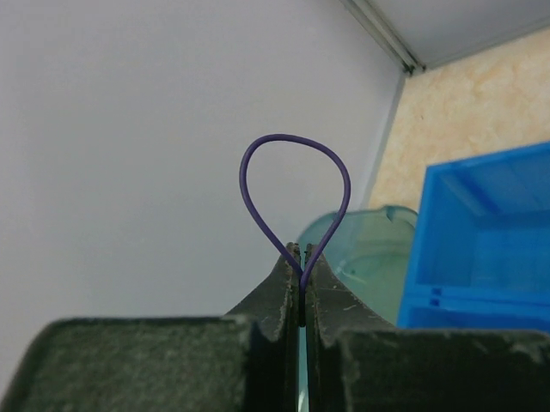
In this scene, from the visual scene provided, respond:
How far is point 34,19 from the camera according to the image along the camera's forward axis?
41.1cm

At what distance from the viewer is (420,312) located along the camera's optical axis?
0.345 metres

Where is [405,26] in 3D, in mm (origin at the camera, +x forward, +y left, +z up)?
(682, -247, 341)

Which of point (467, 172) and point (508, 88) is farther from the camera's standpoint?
point (508, 88)

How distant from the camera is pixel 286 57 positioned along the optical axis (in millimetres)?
589

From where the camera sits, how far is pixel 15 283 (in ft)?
1.282

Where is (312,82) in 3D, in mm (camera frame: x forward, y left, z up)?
(617, -64, 206)

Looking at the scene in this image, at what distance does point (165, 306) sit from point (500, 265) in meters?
0.402

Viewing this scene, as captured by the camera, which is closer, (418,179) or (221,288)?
(221,288)

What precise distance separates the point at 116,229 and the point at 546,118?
54.7 cm

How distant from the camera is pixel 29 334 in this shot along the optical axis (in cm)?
39.4

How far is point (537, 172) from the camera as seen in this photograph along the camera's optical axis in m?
0.342

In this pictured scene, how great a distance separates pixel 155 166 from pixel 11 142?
0.142 meters

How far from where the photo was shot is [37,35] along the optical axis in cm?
41.2

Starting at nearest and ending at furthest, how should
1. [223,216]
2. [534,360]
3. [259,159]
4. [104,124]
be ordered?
[534,360], [104,124], [223,216], [259,159]

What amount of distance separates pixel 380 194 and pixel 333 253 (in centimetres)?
13.1

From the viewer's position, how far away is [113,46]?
452 millimetres

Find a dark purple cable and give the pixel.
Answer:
(292, 140)
